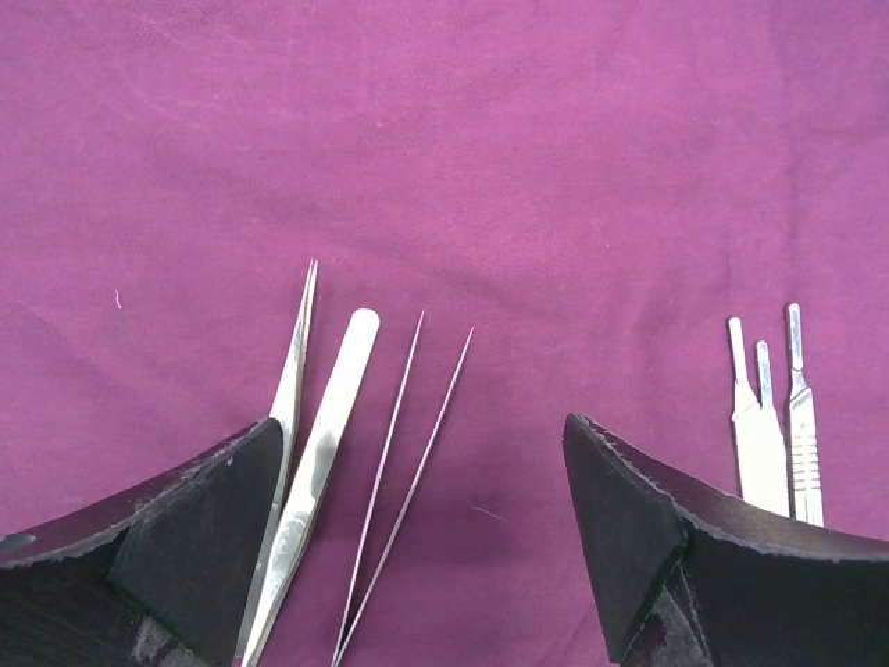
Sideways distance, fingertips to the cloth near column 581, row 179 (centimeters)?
Right by 5 centimeters
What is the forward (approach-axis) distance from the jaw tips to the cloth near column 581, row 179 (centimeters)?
Around 8 centimeters
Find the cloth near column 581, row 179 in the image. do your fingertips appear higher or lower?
Lower
